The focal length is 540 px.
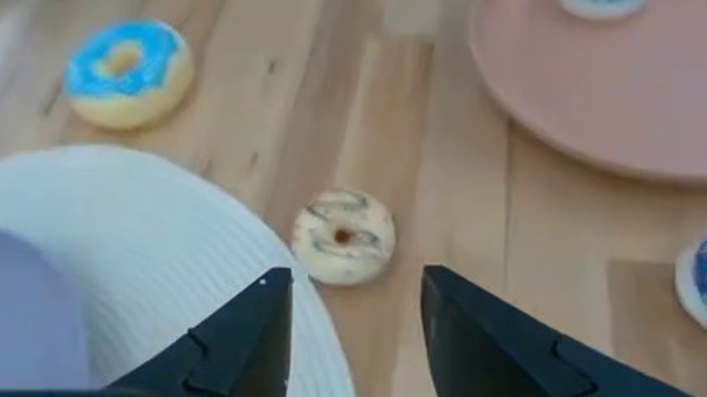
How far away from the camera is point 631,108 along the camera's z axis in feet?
0.94

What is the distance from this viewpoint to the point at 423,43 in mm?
338

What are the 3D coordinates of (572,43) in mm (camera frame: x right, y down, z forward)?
(123, -88, 313)

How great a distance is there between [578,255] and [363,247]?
9.7cm

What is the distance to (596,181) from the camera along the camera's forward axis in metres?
0.27

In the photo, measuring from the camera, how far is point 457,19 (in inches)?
13.68

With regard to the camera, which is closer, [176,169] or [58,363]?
[58,363]

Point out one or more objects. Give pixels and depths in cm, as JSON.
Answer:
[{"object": "tan mini donut", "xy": [345, 239], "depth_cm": 24.6}]

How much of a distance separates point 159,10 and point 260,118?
0.15 meters

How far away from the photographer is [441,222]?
26.5 cm

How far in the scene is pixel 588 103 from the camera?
28.7cm

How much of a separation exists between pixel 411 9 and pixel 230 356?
330 mm

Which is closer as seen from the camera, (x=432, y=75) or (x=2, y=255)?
(x=2, y=255)

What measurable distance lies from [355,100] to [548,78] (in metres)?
0.11

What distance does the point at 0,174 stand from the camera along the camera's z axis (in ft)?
1.03

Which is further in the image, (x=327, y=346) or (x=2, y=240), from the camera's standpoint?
(x=2, y=240)

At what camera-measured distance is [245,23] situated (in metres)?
0.37

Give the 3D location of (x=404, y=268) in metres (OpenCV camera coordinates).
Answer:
(0.023, 0.033, 0.253)
